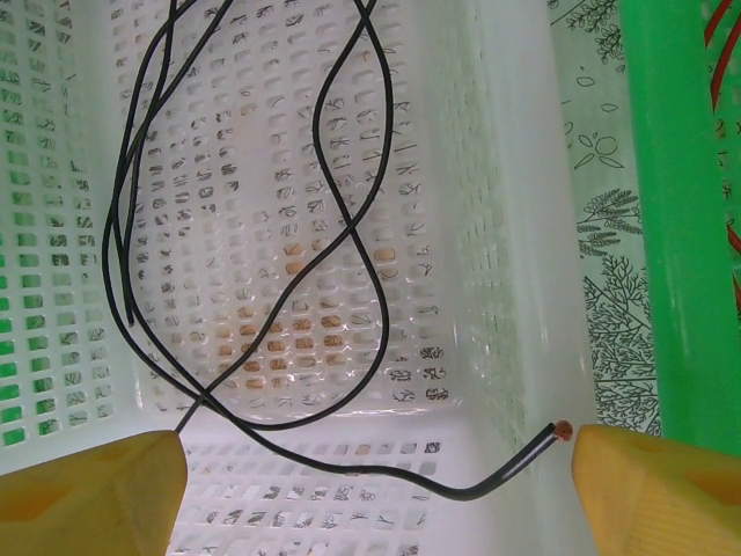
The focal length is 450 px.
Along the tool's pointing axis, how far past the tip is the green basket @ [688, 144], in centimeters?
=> 3.2 cm
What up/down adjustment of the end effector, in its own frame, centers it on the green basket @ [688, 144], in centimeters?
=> Up: 5.7 cm
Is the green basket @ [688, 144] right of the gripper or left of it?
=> Right
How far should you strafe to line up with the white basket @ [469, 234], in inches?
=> Right: 1.5 in
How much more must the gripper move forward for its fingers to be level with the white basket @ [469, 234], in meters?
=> 0.104 m
